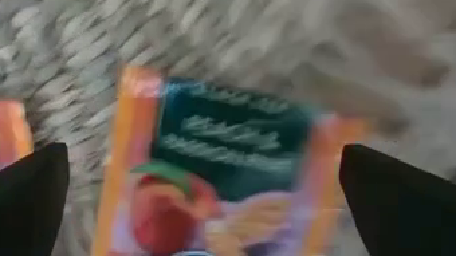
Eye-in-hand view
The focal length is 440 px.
Question: up or down, tool frame, gripper line to the targeted tea sachet near (211, 196), how far
I need it in mm.
Answer: 15 millimeters down

Question: Give the depth of the targeted tea sachet near (211, 196) relative to the camera. I need it in mm.
Answer: About 119 millimeters

